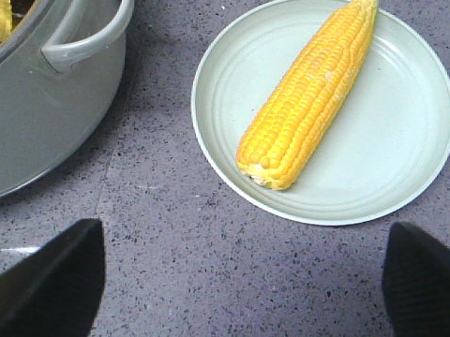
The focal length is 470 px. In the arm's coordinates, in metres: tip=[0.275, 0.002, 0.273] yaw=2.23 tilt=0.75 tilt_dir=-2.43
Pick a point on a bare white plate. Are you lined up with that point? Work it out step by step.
Bare white plate: pixel (385, 146)
Where the gripper would land if lowered straight down: (256, 299)
Error right in the image ≈ 0.095 m
Error up in the image ≈ 0.110 m
Image right, in the arm's axes = (cos(yaw), sin(yaw)) = (cos(2.23), sin(2.23)) = (-0.612, 0.790)
Image up, in the arm's axes = (-sin(yaw), cos(yaw)) = (-0.790, -0.612)
Move = error right × image right + error up × image up = 0.095 × (-0.612, 0.790) + 0.110 × (-0.790, -0.612) = (-0.145, 0.008) m
Goal = tip + move = (0.275, 0.002) + (-0.145, 0.008) = (0.130, 0.010) m
Length of the move = √((-0.145)² + 0.008²) = 0.145 m
Lined up (within 0.02 m)? 0.145 ≥ 0.02, so no
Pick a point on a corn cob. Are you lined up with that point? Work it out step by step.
Corn cob: pixel (281, 139)
Where the gripper would land if lowered straight down: (256, 299)
Error right in the image ≈ 0.015 m
Error up in the image ≈ 0.098 m
Image right, in the arm's axes = (cos(yaw), sin(yaw)) = (cos(2.23), sin(2.23)) = (-0.612, 0.790)
Image up, in the arm's axes = (-sin(yaw), cos(yaw)) = (-0.790, -0.612)
Move = error right × image right + error up × image up = 0.015 × (-0.612, 0.790) + 0.098 × (-0.790, -0.612) = (-0.087, -0.048) m
Goal = tip + move = (0.275, 0.002) + (-0.087, -0.048) = (0.188, -0.046) m
Length of the move = √((-0.087)² + (-0.048)²) = 0.099 m
Lined up (within 0.02 m)? 0.099 ≥ 0.02, so no
